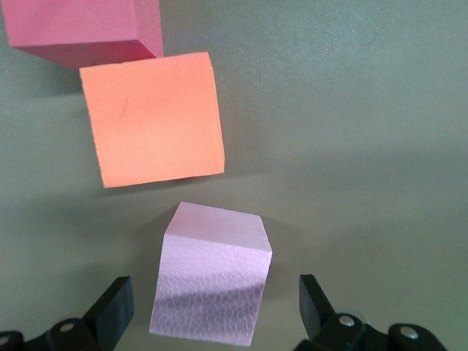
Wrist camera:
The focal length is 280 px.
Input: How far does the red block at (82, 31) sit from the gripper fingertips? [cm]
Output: 14.5 centimetres
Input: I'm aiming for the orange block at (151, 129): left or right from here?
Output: left
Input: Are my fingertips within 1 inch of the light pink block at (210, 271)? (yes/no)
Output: yes
